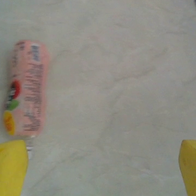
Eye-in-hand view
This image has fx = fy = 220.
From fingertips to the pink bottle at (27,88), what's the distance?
~11.7 inches

